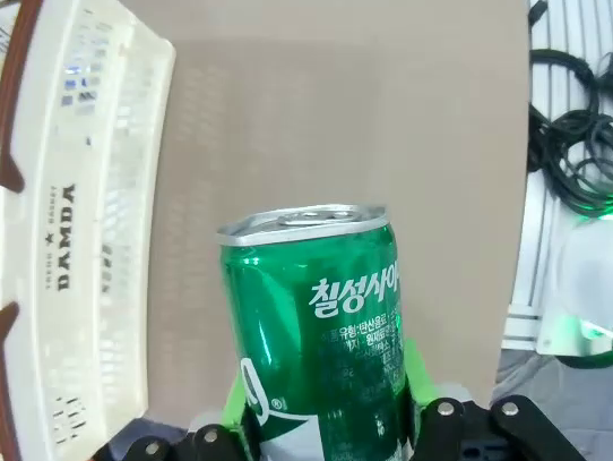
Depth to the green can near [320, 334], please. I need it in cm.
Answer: ~10 cm
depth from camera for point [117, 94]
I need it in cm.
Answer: ~28 cm
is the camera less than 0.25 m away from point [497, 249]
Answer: no
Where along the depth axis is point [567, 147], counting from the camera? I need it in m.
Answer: ~0.45 m
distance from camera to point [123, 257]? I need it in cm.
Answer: ~34 cm
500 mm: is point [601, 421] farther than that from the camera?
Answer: yes
